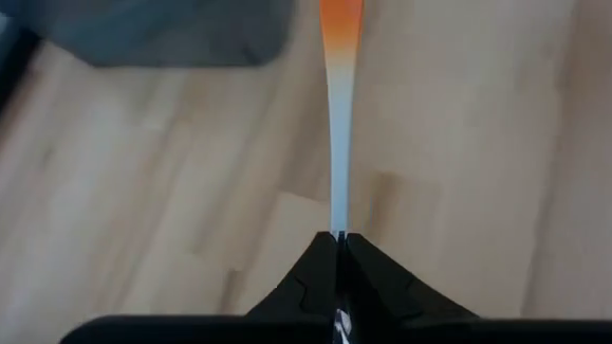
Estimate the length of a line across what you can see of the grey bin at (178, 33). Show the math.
Physical span: about 17.0 cm
Edge pixels: (38, 33), (288, 33)
Apparent span = 288 - 38 = 250 px
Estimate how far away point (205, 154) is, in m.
0.219
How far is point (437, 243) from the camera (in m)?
0.173
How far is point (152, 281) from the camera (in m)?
0.202
